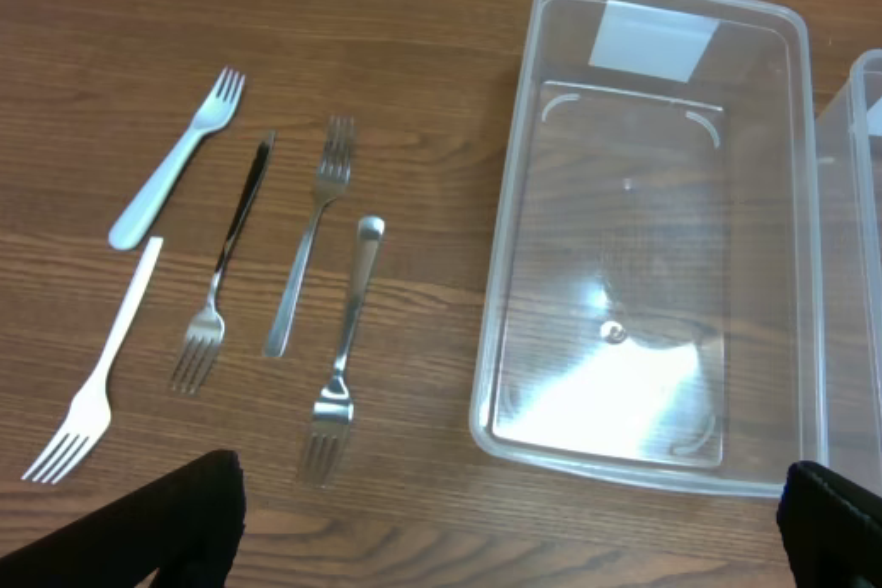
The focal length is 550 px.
| pre-approach end effector alignment for the white fork at <213, 118> | left: 23.3 centimeters / up: 0.1 centimeters |
| the container at <651, 384> distance from fingertips | 30.6 centimeters |
| depth reading for the white label at <651, 38> | 40.3 centimeters |
| Cam view up-or-down from the tool axis for the white label at <651, 38> | up |
| range to the metal utensil handle at <371, 225> from gripper tips | 33.8 centimeters |
| the white label at <651, 38> offset left or right of the fingertips | right: 10.0 centimeters |
| the white fork at <213, 118> distance from viewpoint | 42.2 centimeters |
